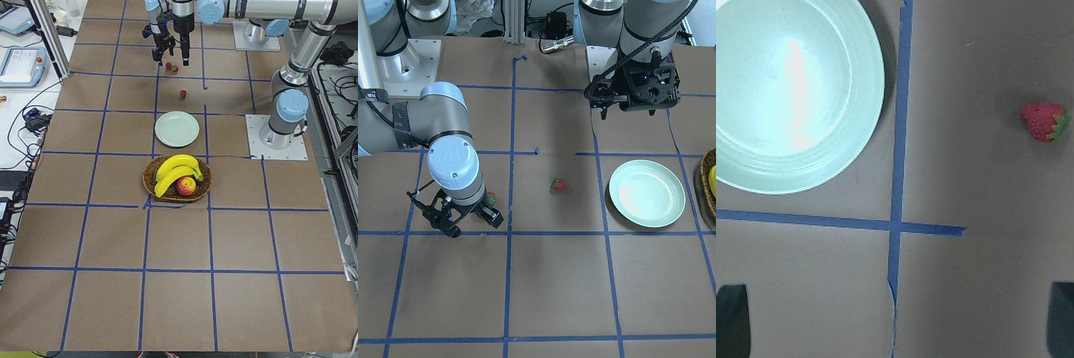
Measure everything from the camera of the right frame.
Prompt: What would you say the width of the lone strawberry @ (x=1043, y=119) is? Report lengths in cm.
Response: 3.1 cm

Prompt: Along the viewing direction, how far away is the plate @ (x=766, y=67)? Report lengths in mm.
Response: 414 mm

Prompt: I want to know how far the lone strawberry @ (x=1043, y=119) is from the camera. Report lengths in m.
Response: 0.380 m

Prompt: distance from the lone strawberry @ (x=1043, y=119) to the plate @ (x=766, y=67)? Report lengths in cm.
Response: 22.4 cm

